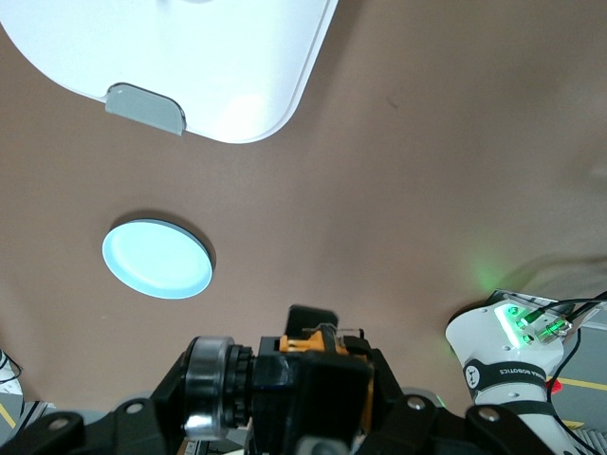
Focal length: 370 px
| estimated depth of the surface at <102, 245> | 24.2 in |
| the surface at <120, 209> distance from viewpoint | 22.8 in |
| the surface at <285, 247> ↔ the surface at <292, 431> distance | 19.5 in |
